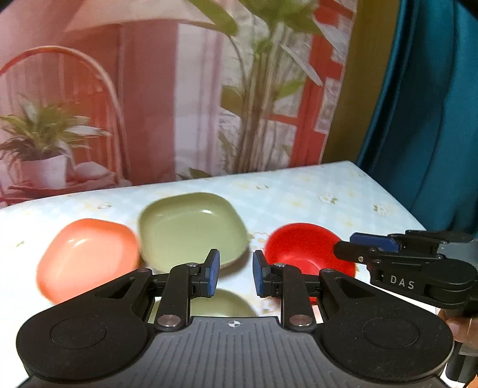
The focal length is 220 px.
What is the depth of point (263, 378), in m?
0.039
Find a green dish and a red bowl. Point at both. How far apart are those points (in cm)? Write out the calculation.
Green dish: pixel (179, 228), depth ≈ 33.4 cm
Red bowl: pixel (302, 245), depth ≈ 29.6 cm
Offset in the image plane ≈ 17.9 cm
Depth offset = 33.4 − 29.6 = 3.8 cm
Total distance = √(offset in the image plane² + depth offset²) = √(17.9² + 3.8²) = 18.3 cm
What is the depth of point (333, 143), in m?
0.603
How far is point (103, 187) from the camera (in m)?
0.473
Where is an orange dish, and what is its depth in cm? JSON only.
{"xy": [90, 252], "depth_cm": 27.2}
